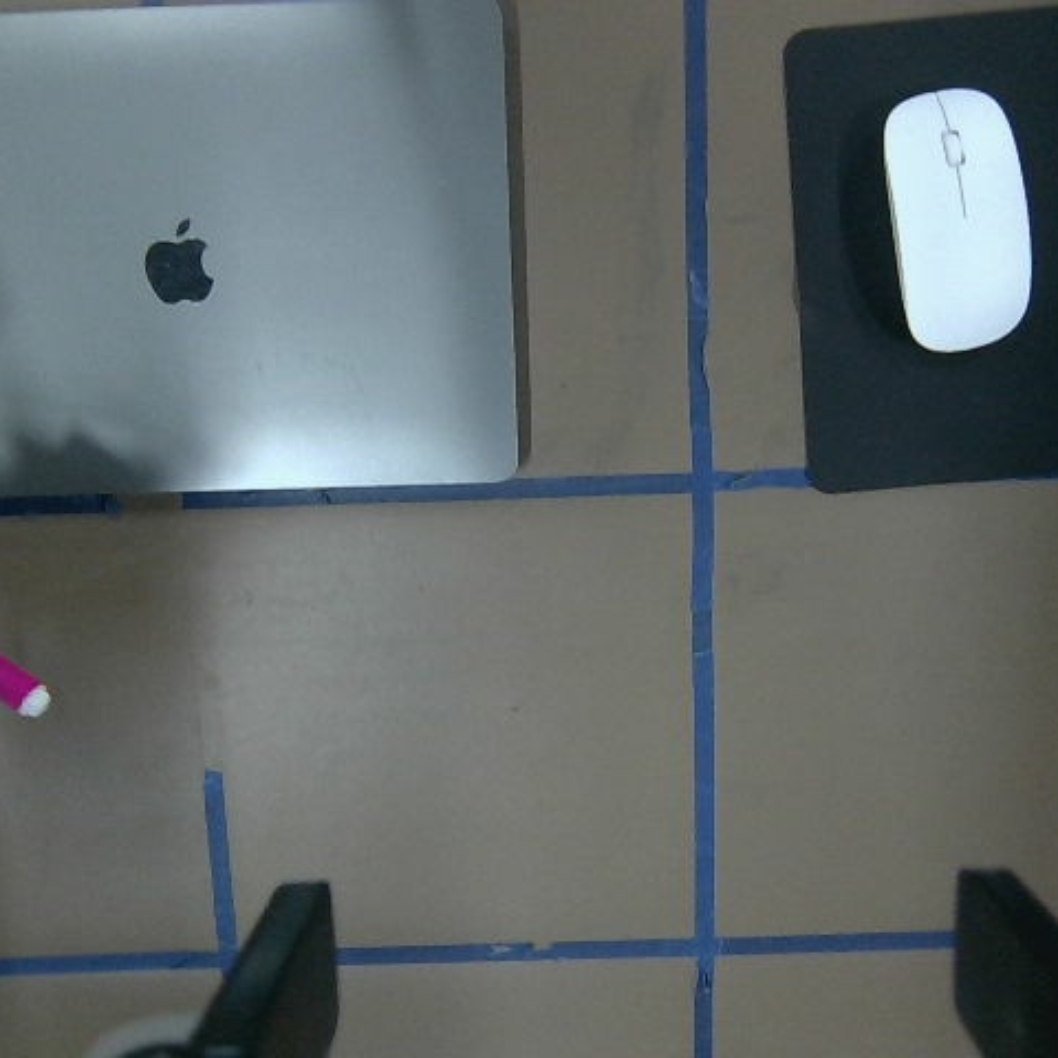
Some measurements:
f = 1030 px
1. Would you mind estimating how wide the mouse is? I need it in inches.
about 2.3in
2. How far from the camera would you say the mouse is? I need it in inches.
about 17.6in
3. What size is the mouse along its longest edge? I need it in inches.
about 4.5in
